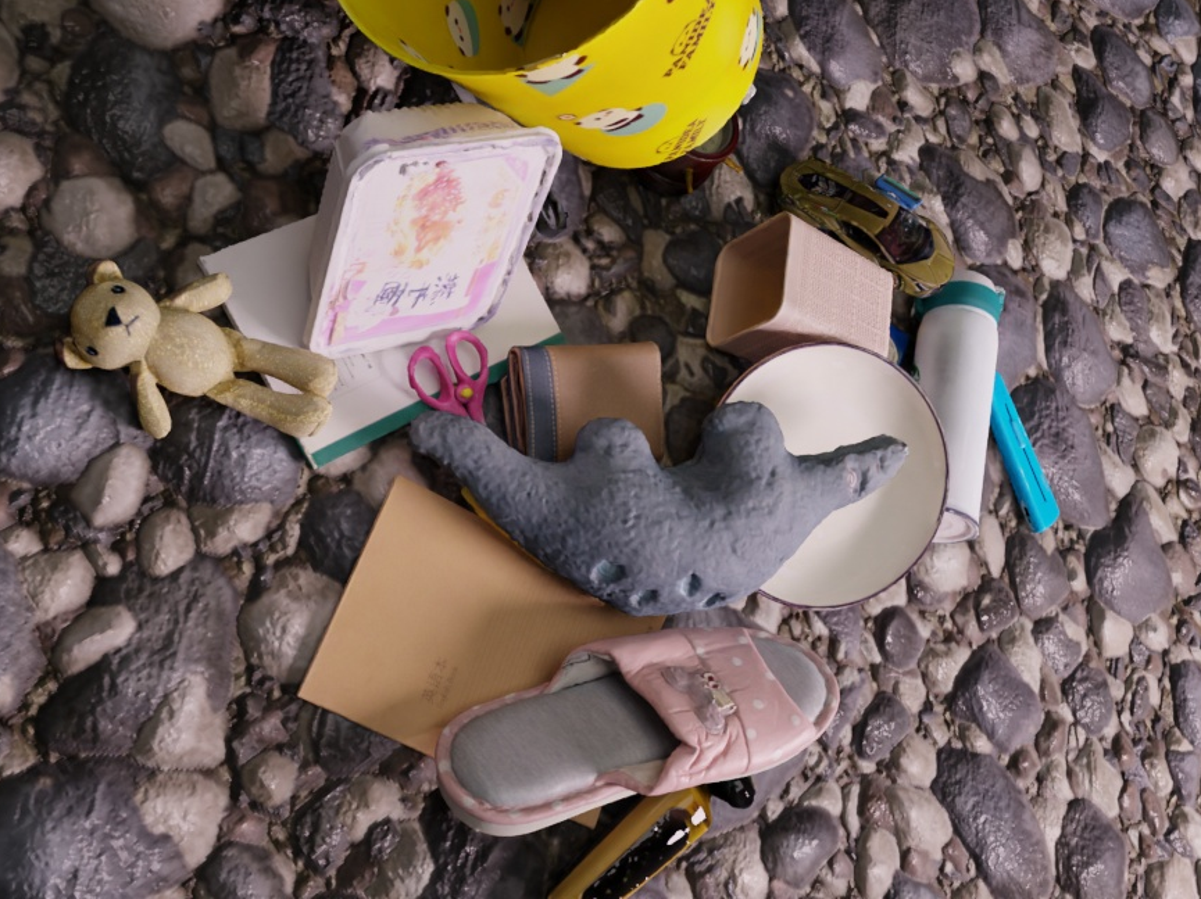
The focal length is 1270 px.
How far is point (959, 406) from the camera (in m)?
0.98
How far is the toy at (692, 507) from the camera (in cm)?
82.9
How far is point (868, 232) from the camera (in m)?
1.00
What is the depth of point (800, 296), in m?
0.91
